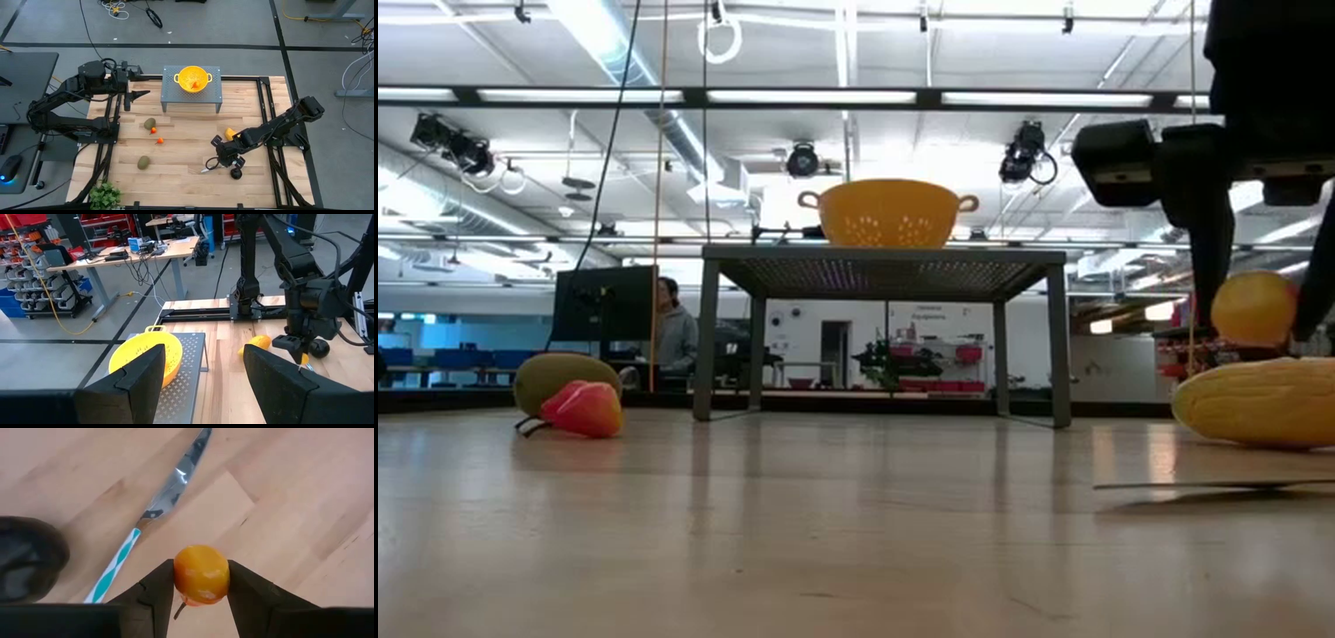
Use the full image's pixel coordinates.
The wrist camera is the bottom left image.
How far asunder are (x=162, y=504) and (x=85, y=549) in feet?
0.234

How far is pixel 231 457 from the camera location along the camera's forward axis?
17.2cm

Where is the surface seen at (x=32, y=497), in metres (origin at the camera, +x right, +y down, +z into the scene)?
(-0.116, -0.028, 0.143)

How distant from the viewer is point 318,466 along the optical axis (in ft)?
0.622

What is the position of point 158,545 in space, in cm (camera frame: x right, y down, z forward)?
(-2.3, 0.9, 16.2)

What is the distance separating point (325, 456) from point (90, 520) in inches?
9.09

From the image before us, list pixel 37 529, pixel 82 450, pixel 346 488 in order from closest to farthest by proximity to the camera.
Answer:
1. pixel 37 529
2. pixel 82 450
3. pixel 346 488

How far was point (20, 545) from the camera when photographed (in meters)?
0.107

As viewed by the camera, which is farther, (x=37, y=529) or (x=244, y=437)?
(x=244, y=437)

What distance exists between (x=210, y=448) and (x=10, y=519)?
153mm

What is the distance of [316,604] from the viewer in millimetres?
194

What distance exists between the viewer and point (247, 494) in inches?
6.93

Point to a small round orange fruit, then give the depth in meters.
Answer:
(201, 573), 0.085 meters

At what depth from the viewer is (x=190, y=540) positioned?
16.7 centimetres

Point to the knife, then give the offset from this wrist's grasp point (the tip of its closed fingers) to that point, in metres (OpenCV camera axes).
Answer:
(170, 486), offset (-0.024, -0.059, 0.052)

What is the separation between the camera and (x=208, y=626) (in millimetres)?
172

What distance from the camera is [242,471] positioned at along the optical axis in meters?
0.174

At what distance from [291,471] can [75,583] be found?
21.7 centimetres

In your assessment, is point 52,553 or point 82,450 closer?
point 52,553
